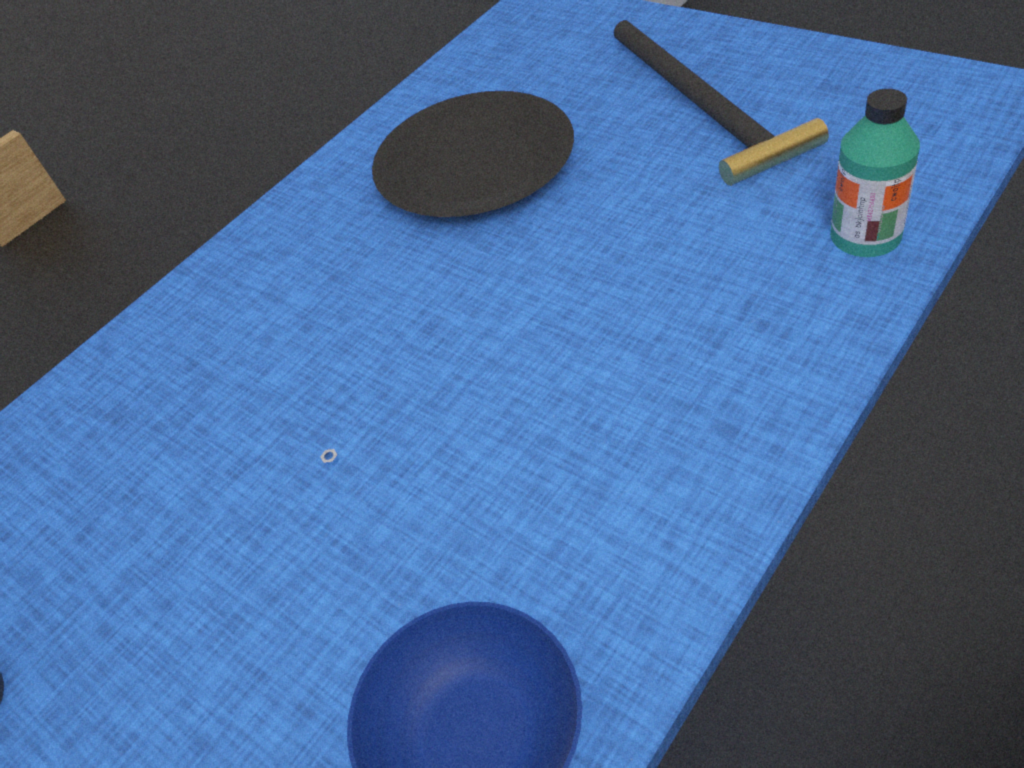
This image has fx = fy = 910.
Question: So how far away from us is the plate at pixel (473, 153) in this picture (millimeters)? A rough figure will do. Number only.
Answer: 1005

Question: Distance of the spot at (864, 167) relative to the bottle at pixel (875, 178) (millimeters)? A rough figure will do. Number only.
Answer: 13

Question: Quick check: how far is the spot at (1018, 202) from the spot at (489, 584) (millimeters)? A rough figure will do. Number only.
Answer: 1930

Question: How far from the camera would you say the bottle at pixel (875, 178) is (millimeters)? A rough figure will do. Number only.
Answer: 742

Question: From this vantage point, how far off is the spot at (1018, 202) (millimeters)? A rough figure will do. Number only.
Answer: 2083

